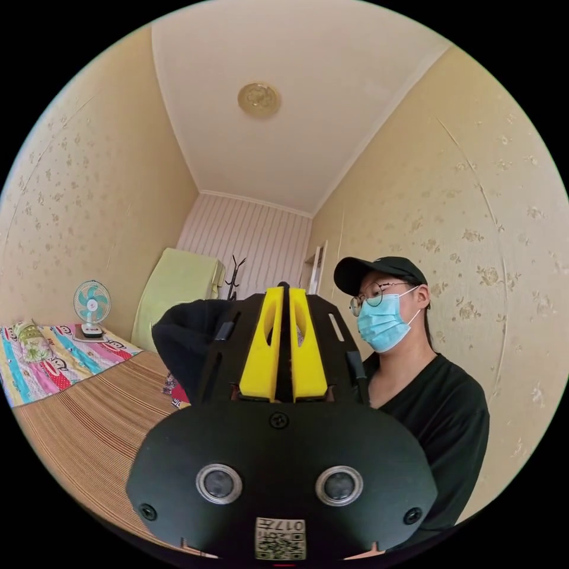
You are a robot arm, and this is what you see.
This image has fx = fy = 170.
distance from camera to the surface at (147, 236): 205.5 centimeters
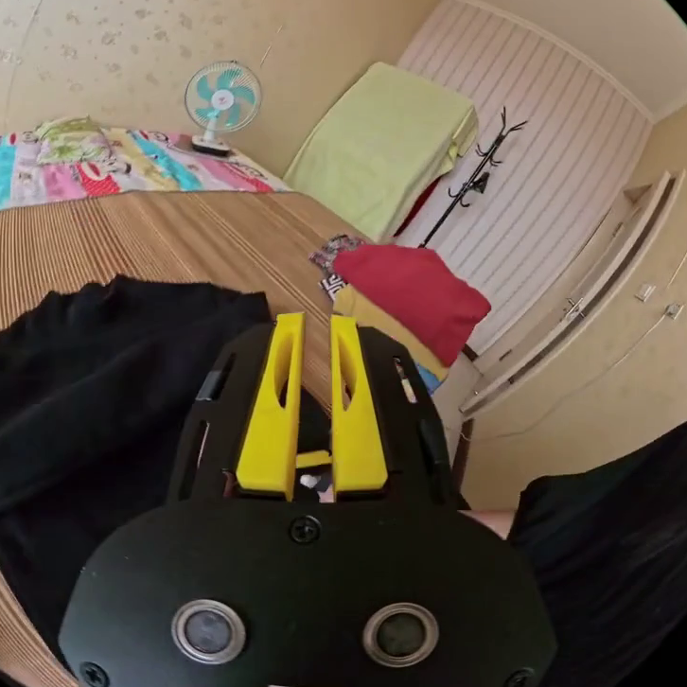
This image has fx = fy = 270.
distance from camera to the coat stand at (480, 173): 207.0 centimeters
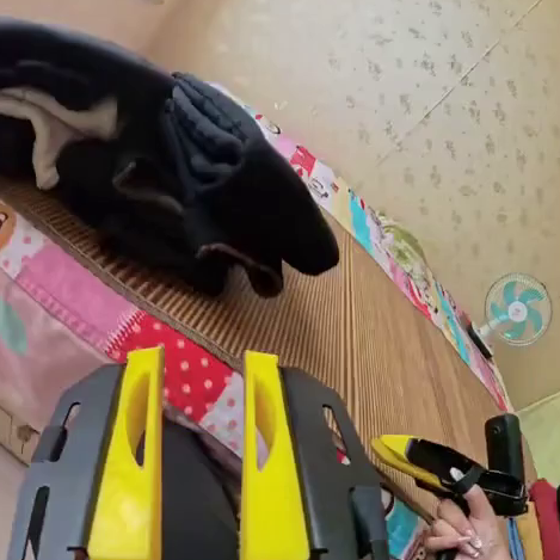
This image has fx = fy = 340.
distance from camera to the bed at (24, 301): 35.5 centimeters
